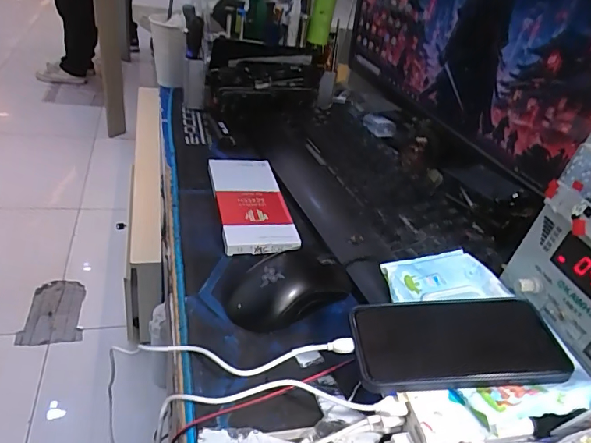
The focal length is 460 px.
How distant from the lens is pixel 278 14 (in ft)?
2.687

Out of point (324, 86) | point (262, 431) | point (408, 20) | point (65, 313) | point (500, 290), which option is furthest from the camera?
point (65, 313)

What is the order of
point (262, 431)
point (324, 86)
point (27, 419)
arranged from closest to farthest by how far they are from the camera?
point (262, 431), point (324, 86), point (27, 419)

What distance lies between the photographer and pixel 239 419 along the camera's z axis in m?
0.337

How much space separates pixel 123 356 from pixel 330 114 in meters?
0.890

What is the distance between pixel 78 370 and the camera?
4.278 ft

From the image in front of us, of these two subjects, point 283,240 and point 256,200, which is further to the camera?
point 256,200

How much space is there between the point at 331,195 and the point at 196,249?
0.188m

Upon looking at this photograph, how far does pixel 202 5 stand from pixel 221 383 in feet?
2.434

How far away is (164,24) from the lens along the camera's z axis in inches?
32.85

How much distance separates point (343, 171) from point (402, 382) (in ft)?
1.147

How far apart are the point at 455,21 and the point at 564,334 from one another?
46.7cm

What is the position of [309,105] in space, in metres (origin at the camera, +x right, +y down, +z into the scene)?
(0.025, -0.198, 0.780)

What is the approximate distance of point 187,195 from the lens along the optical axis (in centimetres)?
57.4

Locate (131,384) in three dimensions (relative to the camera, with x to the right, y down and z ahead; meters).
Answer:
(-0.440, 0.436, 1.224)

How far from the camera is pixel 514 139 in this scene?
0.573 m

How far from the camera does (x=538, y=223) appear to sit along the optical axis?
40.9cm

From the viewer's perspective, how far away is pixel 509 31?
0.562m

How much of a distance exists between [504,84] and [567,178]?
251mm

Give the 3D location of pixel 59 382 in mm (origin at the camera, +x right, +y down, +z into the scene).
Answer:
(-667, 455, 1291)

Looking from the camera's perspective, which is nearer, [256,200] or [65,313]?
[256,200]

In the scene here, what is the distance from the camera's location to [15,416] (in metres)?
1.251

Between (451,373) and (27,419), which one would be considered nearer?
(451,373)
